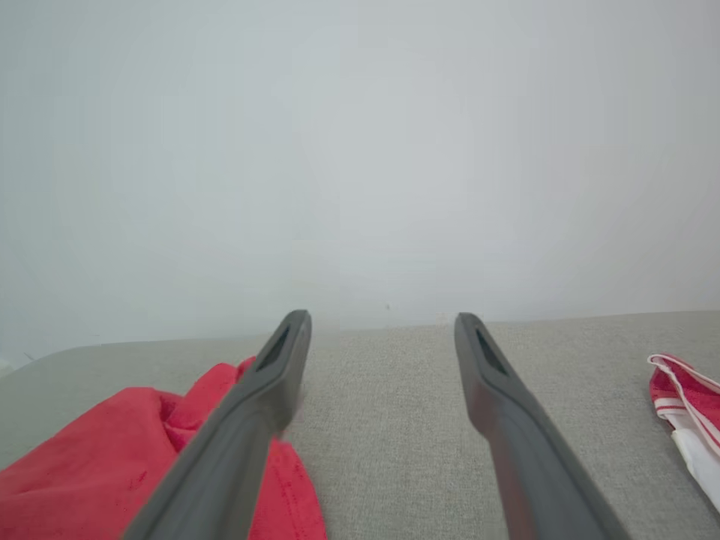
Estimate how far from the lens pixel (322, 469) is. 26.3 centimeters.
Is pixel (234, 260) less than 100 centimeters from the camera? Yes.
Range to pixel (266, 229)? 68.8 centimeters.
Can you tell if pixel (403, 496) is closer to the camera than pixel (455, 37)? Yes.
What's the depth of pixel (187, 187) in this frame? 69.3 centimeters.
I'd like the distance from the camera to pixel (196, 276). 76.7 centimeters.
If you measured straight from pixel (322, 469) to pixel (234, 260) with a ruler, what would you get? 53.9 centimeters.
